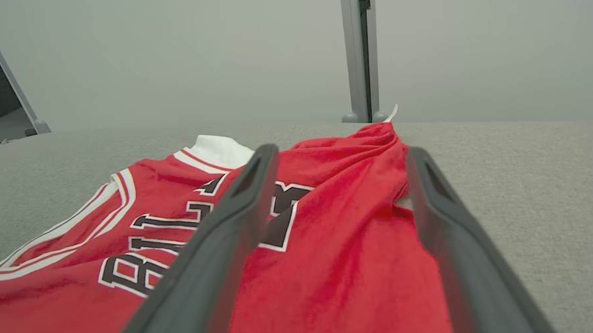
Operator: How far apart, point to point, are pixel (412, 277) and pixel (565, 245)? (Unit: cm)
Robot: 11.8cm.
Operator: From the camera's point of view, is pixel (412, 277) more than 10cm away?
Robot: Yes.
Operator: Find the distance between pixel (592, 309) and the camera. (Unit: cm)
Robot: 17.3cm.
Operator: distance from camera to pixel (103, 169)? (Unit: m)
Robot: 0.433m.
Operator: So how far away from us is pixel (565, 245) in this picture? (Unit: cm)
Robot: 21.1cm.
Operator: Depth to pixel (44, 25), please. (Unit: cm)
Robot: 87.2cm.
